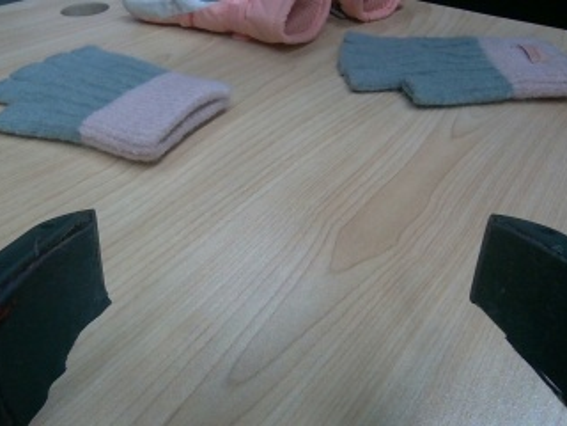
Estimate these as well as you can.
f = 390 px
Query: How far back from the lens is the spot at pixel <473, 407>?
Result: 12.1 cm.
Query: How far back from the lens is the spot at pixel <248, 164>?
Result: 20.6 cm.
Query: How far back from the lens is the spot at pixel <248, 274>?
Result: 15.3 cm.
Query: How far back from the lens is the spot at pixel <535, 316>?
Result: 7.9 cm.
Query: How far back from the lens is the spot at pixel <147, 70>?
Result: 26.1 cm.
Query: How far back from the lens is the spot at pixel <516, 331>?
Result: 8.4 cm.
